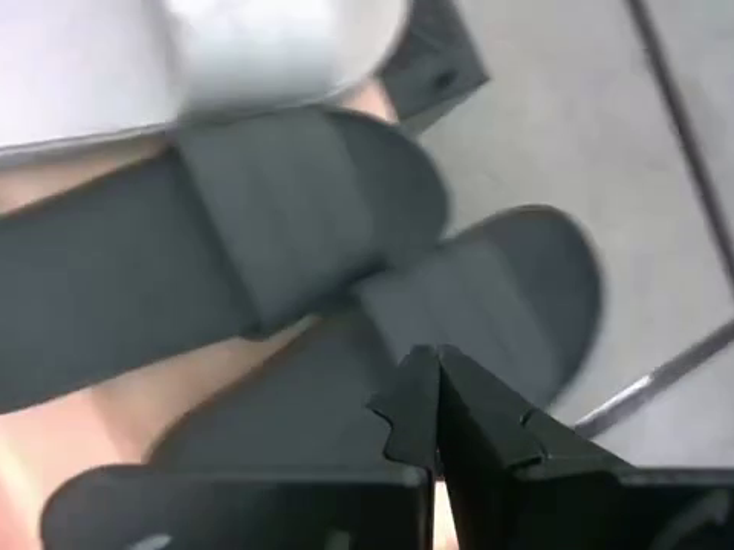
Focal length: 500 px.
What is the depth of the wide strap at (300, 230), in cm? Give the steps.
Physical span ≈ 7.7 cm
Endpoints: (247, 119), (330, 293)
Apparent span = √((330 − 247)² + (293 − 119)²) = 193 px
Depth = focal length × physical span ÷ apparent span = 500 × 7.7 ÷ 193 = 19.9 cm
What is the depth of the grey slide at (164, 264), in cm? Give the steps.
Physical span ≈ 8.1 cm
Endpoints: (122, 170), (201, 345)
Apparent span = √((201 − 122)² + (345 − 170)²) = 192 px
Depth = focal length × physical span ÷ apparent span = 500 × 8.1 ÷ 192 = 21.1 cm
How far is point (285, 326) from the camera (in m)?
0.217
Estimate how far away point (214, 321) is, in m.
0.213
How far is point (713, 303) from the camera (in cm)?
174.0
